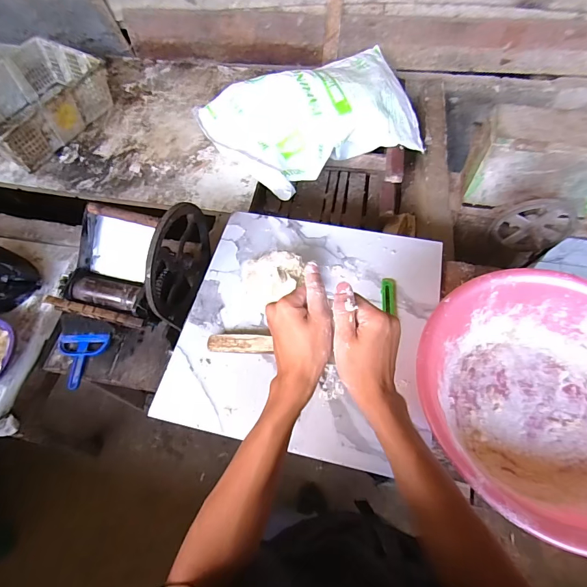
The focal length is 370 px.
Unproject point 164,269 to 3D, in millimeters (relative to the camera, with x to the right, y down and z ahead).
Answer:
(-283, -53, 819)

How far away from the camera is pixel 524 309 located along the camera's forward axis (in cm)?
70.4

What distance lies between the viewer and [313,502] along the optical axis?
4.499 ft

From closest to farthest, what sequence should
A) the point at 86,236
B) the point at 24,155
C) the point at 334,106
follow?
1. the point at 86,236
2. the point at 334,106
3. the point at 24,155

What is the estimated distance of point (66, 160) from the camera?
136.4 cm

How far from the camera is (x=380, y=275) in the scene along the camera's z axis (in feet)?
2.614

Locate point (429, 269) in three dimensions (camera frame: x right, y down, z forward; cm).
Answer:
(29.5, -5.2, 81.0)

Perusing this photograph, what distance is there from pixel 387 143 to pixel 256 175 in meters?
0.443

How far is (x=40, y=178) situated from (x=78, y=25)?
83.1 centimetres

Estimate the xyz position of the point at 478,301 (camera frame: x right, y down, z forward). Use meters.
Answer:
(0.338, 0.015, 0.680)

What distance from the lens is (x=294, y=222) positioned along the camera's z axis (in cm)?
88.5

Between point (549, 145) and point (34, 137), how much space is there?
157.0cm

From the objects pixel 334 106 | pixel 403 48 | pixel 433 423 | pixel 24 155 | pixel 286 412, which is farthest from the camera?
pixel 403 48

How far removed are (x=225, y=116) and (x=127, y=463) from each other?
1.324 m

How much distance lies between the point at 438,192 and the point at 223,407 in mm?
927

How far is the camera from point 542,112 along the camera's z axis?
0.985 metres

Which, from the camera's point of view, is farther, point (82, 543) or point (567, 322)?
point (82, 543)

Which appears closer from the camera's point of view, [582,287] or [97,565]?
[582,287]

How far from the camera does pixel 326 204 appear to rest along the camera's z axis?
1.438 meters

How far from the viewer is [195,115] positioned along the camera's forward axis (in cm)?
126.2

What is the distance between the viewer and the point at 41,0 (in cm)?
160.5

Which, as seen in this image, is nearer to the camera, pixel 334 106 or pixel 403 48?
pixel 334 106

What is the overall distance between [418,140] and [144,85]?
114.6cm
